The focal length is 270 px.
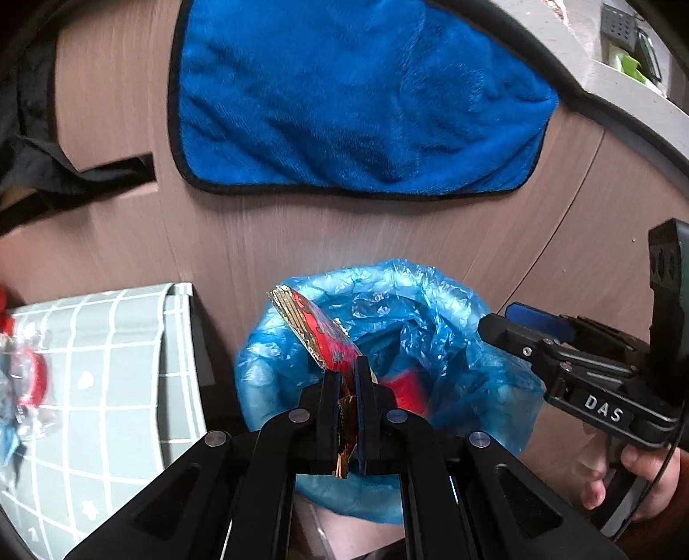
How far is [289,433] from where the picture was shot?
72mm

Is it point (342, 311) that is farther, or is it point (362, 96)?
point (342, 311)

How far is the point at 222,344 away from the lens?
29.3cm

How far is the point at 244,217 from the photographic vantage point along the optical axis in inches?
7.84

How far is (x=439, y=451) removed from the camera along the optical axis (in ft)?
0.200

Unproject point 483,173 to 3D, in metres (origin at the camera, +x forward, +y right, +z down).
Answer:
(0.222, 0.134, -0.104)

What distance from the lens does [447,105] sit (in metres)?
0.166

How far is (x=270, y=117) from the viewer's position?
0.138 meters

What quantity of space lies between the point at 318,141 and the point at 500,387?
243mm

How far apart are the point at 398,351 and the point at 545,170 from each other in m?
0.304

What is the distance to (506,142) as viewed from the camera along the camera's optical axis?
0.659 feet

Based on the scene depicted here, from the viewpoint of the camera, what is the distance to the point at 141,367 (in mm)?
140

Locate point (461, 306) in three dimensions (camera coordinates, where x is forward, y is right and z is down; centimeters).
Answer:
(25.3, 11.8, 2.6)

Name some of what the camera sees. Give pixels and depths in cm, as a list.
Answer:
- flat red-and-gold snack wrapper (321, 336): 11.4 cm

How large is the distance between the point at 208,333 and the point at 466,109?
33.8cm

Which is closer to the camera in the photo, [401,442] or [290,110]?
[401,442]

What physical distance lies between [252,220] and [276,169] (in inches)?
2.01

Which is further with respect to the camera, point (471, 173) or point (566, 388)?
point (471, 173)
